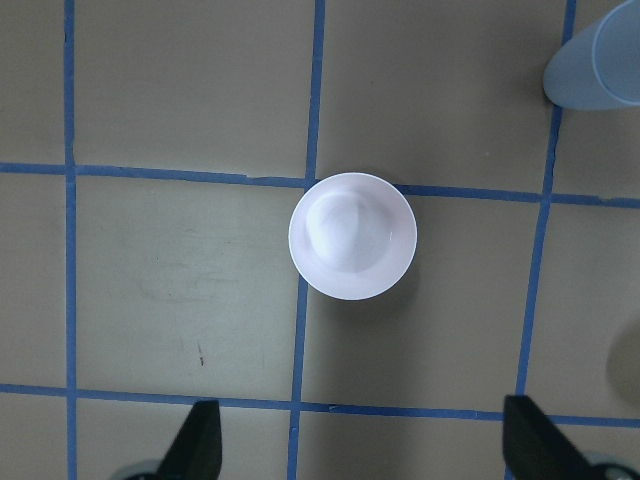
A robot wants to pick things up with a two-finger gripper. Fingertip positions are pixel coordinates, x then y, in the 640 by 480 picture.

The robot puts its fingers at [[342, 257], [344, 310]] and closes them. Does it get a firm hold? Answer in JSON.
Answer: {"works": true}

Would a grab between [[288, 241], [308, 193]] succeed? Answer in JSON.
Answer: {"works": false, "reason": "too_narrow"}

